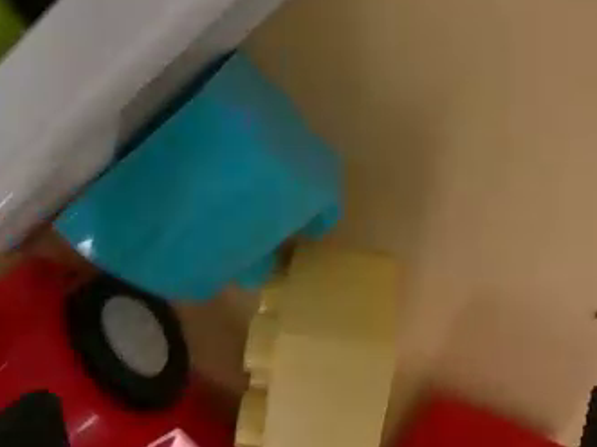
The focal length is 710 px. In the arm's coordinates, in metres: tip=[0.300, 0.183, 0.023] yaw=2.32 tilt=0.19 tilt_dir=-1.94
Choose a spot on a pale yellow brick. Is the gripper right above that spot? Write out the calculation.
Pale yellow brick: at (336, 399)
Where the gripper would land: (335, 365)
Error right in the image ≈ 0.000 m
Error up in the image ≈ -0.006 m
Image right, in the arm's axes = (cos(yaw), sin(yaw)) = (cos(2.32), sin(2.32)) = (-0.681, 0.732)
Image up, in the arm's axes = (-sin(yaw), cos(yaw)) = (-0.732, -0.681)
Move = error right * image right + error up * image up = 0.000 * (-0.681, 0.732) + (-0.006) * (-0.732, -0.681) = (0.004, 0.004) m
Target = tip + move = (0.300, 0.183) + (0.004, 0.004) = (0.304, 0.187) m
Length of the move = sqrt(0.004^2 + 0.004^2) = 0.006 m
Lined up (within 0.02 m)? 0.006 < 0.02, so yes
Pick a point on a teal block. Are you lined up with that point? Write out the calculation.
Teal block: at (204, 182)
Where the gripper would land: (335, 365)
Error right in the image ≈ -0.020 m
Error up in the image ≈ 0.028 m
Image right, in the arm's axes = (cos(yaw), sin(yaw)) = (cos(2.32), sin(2.32)) = (-0.681, 0.732)
Image up, in the arm's axes = (-sin(yaw), cos(yaw)) = (-0.732, -0.681)
Move = error right * image right + error up * image up = -0.020 * (-0.681, 0.732) + 0.028 * (-0.732, -0.681) = (-0.007, -0.034) m
Target = tip + move = (0.300, 0.183) + (-0.007, -0.034) = (0.293, 0.149) m
Length of the move = sqrt((-0.007)^2 + (-0.034)^2) = 0.035 m
Lined up (within 0.02 m)? 0.035 >= 0.02, so no
